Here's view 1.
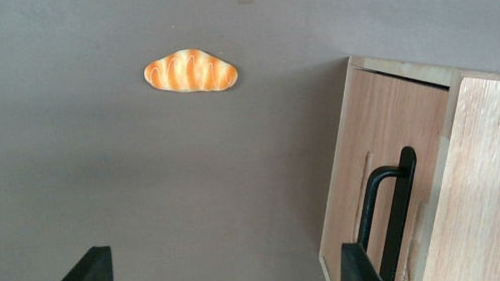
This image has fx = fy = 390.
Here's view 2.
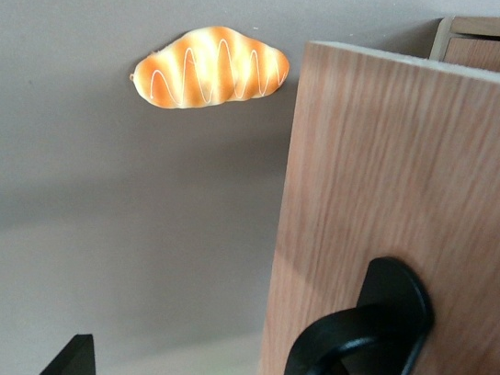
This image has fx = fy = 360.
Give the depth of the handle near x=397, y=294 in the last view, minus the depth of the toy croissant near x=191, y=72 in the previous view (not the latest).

-43.6 centimeters

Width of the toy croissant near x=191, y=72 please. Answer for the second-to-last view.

roughly 6.2 centimeters

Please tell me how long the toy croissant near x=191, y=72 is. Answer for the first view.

roughly 13.6 centimeters

